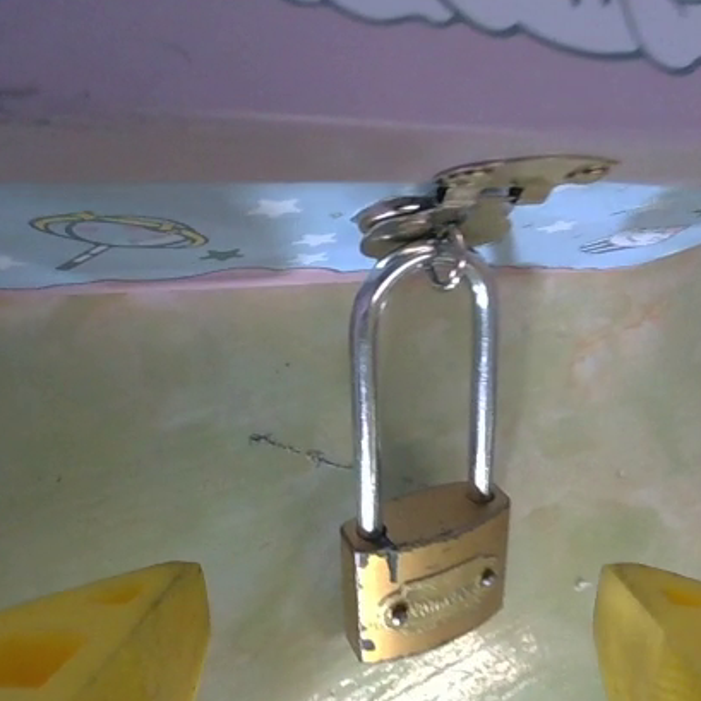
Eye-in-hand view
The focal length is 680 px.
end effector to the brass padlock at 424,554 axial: 10 mm.
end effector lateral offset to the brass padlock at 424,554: Right 4 mm.
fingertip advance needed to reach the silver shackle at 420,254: 20 mm.
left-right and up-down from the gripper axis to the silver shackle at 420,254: Right 2 mm; up 37 mm.
